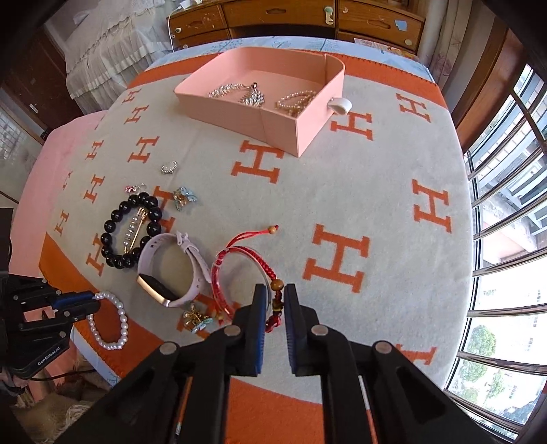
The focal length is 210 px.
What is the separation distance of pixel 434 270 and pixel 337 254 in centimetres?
9.2

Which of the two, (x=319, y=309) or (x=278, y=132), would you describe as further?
(x=278, y=132)

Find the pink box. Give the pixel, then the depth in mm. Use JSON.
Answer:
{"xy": [308, 126], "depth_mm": 165}

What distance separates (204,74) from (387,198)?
27.2 centimetres

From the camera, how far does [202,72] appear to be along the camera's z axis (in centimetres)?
20.5

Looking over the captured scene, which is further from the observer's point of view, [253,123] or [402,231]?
[253,123]

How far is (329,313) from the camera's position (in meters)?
0.146

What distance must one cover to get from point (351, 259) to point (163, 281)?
16.5cm

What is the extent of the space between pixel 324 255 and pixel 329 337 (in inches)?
3.58

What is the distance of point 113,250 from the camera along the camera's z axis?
0.190 metres

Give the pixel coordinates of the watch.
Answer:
(191, 270)

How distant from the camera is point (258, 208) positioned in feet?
0.583

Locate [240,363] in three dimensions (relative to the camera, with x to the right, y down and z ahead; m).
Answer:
(-0.013, 0.048, 0.068)

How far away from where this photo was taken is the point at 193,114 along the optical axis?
0.217m

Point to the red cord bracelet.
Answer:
[243,250]

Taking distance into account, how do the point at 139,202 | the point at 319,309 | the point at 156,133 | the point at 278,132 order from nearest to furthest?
the point at 319,309, the point at 278,132, the point at 139,202, the point at 156,133

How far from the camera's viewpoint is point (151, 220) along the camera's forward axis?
18.0 centimetres

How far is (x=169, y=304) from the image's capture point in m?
0.144

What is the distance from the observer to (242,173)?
191mm

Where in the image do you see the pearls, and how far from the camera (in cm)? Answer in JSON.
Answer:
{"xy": [116, 321], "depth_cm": 16.5}

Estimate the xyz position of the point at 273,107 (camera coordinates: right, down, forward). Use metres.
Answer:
(-0.001, -0.149, 0.210)
